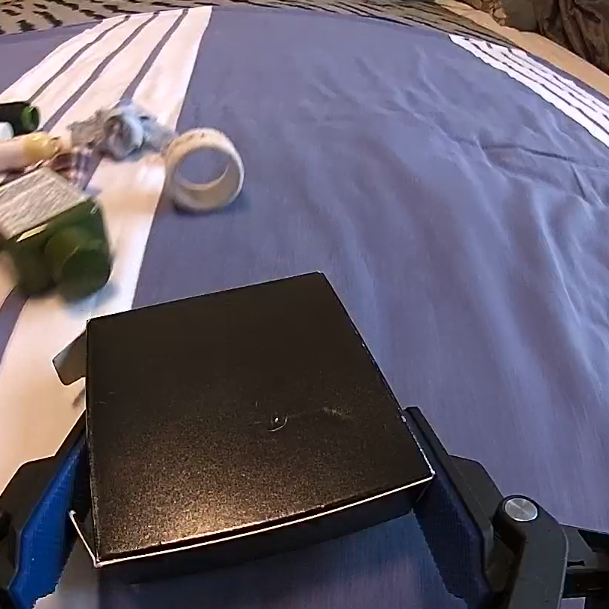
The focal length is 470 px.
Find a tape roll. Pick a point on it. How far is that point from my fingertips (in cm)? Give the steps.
Where the fingertips would meet: at (250, 428), depth ≈ 12.9 cm
Tape roll: at (199, 197), depth ≈ 20.3 cm
Forward = object depth - fingertip depth = 20.3 - 12.9 = 7.4 cm
Right of the fingertips ≈ -2.2 cm
Down from the fingertips ≈ -8.2 cm
Distance = √(forward² + right² + down²) = √(7.4² + (-2.2)² + (-8.2)²) = 11.3 cm
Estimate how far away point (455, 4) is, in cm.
120.6
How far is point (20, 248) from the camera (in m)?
0.15
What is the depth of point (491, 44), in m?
0.76
